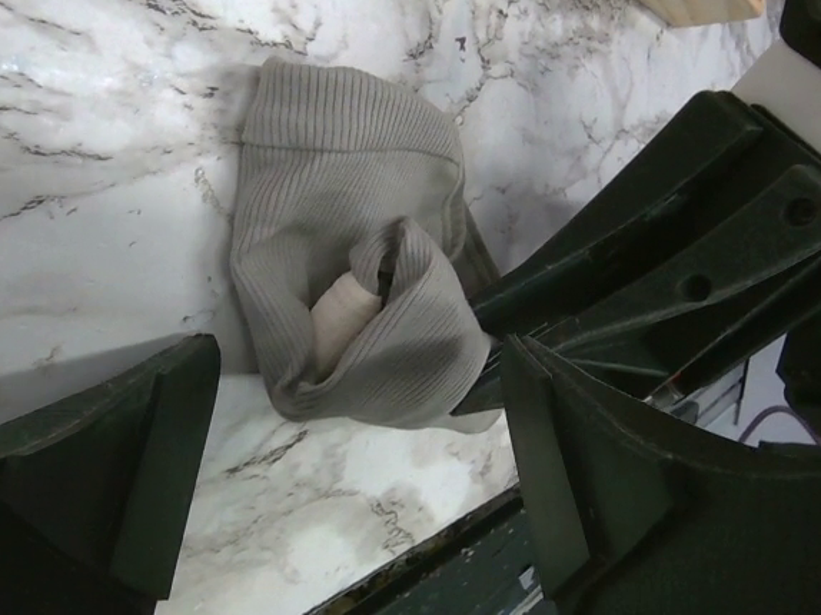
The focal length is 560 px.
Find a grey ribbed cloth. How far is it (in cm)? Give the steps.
Pixel: (351, 172)
Edges: (349, 416), (381, 82)
Size in pixels = sqrt((381 - 349)**2 + (416 - 82)**2) = 336 px
True size ~ 9.4 cm
Distance from the camera = focal length * true size / size in pixels = 560 * 9.4 / 336 = 15.7 cm
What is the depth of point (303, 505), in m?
0.191
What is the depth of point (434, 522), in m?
0.253
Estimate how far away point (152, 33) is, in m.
0.130
